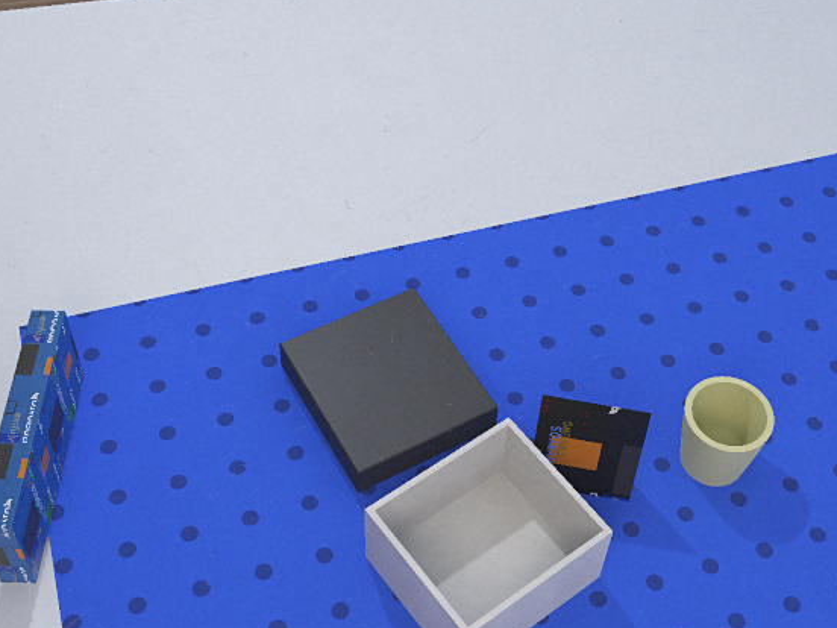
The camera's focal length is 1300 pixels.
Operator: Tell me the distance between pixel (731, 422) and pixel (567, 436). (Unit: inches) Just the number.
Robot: 4.1
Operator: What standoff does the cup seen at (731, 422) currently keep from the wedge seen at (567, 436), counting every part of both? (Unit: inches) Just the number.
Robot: 1.0
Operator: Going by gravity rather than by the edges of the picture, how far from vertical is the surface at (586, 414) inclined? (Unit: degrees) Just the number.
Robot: 11
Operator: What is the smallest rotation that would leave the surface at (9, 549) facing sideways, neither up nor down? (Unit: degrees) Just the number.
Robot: 0
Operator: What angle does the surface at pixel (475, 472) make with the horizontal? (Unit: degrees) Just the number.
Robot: 90
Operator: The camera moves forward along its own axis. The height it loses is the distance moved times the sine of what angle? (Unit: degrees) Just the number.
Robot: 53
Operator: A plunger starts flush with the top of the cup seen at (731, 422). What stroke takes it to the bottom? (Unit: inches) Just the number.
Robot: 1.5
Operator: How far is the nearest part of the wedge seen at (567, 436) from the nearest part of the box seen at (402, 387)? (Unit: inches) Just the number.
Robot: 1.2
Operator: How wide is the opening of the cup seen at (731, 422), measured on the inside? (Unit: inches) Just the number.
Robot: 1.6
